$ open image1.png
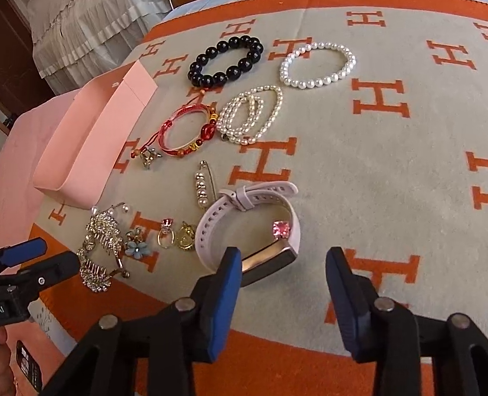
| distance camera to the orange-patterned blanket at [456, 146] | 14.0 cm |
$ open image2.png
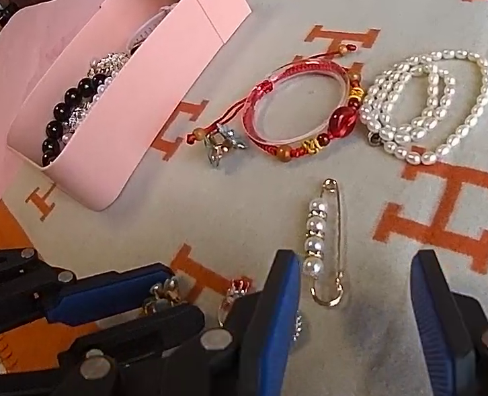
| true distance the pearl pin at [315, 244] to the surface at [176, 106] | 14.3 cm |
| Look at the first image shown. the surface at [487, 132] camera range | 13.2 cm |
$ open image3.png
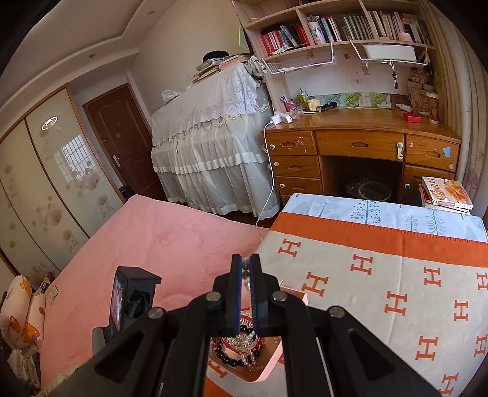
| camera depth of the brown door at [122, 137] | 240.9 cm |
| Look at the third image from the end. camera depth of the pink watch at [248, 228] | 17.5 cm |
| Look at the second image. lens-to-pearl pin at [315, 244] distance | 15.8 cm |
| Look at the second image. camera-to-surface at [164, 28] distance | 23.2 cm |
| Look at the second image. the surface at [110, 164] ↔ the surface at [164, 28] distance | 8.6 cm |
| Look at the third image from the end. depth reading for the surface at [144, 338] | 7.1 cm |
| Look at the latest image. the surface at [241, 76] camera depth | 100.5 cm |
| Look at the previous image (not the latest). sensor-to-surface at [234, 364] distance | 7.8 cm |
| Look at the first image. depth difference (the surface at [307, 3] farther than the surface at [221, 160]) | 8.6 cm |
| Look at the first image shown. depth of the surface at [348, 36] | 23.1 cm |
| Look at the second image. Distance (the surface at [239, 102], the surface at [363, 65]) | 6.8 cm |
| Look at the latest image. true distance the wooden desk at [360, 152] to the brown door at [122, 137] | 319.1 cm |
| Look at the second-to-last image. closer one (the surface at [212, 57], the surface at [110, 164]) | the surface at [110, 164] |
